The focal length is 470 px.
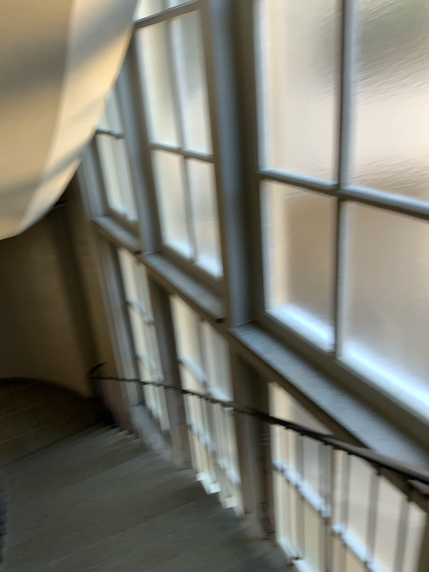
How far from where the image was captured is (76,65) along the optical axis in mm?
2492

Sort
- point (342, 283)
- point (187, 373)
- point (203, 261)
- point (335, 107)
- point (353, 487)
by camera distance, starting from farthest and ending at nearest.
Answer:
point (187, 373), point (203, 261), point (353, 487), point (342, 283), point (335, 107)

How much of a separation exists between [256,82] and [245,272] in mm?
1066

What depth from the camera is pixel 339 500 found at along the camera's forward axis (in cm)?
269

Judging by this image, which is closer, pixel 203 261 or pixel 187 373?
pixel 203 261

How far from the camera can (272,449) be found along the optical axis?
337 cm

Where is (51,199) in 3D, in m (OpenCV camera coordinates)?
(-1.54, -0.77, 4.50)

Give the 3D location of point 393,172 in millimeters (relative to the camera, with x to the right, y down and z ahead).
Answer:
(721, -432, 1899)

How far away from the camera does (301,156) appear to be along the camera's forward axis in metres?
2.28

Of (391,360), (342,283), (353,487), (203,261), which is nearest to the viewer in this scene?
(342,283)

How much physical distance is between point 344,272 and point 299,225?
325 millimetres

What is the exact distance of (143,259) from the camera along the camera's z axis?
13.6 feet

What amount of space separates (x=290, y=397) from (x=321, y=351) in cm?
35

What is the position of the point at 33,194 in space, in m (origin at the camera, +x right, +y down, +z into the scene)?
(-1.61, -0.76, 4.23)

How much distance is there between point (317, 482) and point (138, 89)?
3.16m

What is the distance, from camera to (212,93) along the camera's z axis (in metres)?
2.55

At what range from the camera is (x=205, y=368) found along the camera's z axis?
157 inches

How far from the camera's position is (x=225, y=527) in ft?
10.0

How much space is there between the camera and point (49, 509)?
13.7 ft

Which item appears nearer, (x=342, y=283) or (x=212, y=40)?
(x=342, y=283)

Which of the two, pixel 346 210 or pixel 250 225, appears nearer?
pixel 346 210

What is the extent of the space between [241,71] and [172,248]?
1.93 m

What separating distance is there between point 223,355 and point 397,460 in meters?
1.46
